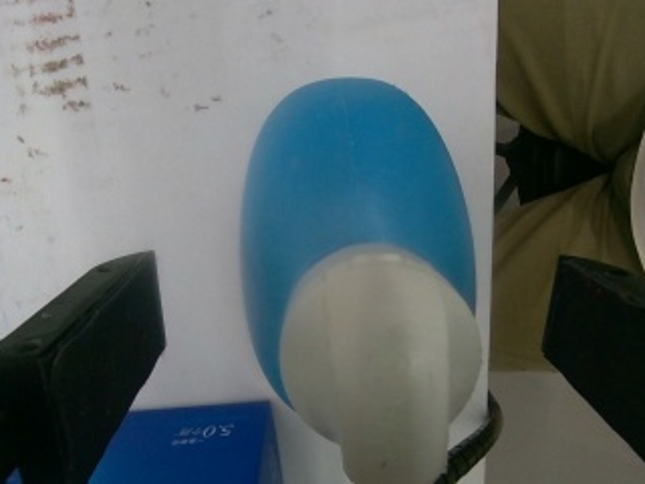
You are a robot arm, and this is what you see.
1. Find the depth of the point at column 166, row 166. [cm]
25 centimetres
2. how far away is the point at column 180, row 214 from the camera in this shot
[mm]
252 millimetres
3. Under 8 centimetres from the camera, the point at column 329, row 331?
yes
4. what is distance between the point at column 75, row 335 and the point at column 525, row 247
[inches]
16 inches
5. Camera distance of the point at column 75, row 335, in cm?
6 centimetres
